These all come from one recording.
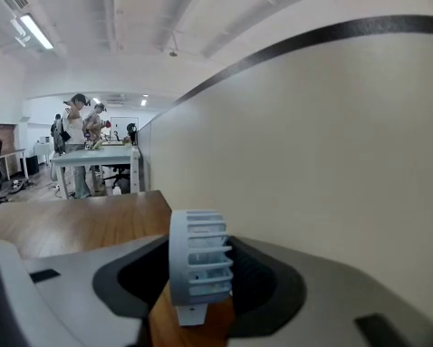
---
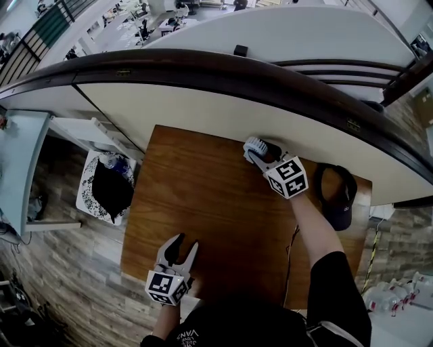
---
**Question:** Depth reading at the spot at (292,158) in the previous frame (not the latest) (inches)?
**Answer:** 3.4in

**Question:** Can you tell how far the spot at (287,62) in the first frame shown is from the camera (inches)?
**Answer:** 3.1in

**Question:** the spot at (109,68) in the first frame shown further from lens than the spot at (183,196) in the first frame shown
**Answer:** yes

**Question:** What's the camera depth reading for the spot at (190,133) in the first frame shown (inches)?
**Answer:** 8.6in

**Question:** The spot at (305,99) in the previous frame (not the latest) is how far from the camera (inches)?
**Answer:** 2.9in

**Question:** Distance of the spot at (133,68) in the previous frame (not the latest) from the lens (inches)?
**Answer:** 105.0in

